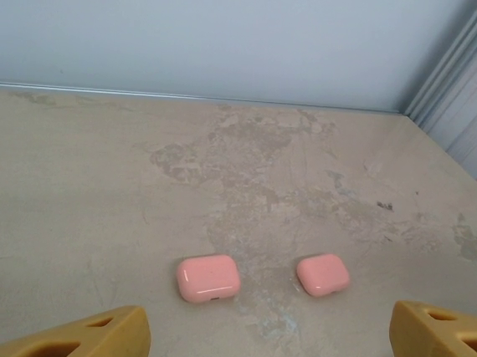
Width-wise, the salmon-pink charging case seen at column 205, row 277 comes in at 6 cm.
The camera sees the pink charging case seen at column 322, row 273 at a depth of 36 cm.
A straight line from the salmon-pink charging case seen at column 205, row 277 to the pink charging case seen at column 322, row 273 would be 13 cm long.
